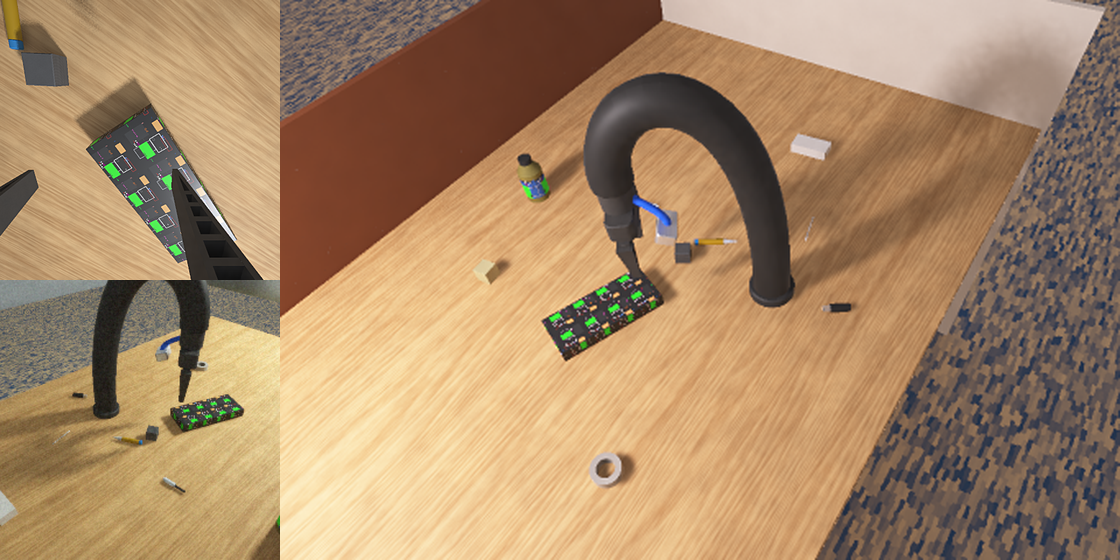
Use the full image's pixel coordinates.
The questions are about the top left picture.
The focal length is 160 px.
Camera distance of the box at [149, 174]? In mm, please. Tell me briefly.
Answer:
The camera is separated from the box at [149, 174] by 205 mm.
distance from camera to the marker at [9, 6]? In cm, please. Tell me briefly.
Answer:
The estimated depth of the marker at [9, 6] from the camera is 16.5 cm.
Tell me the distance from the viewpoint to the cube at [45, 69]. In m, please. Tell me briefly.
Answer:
The distance from the camera to the cube at [45, 69] is 0.166 m.
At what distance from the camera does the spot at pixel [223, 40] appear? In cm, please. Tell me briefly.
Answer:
The range from the camera to the spot at pixel [223, 40] is 17.4 cm.
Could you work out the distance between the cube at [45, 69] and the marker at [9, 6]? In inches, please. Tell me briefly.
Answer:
Measured point to point, the cube at [45, 69] and the marker at [9, 6] are 3.0 in apart.
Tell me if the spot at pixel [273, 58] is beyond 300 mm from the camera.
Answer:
No
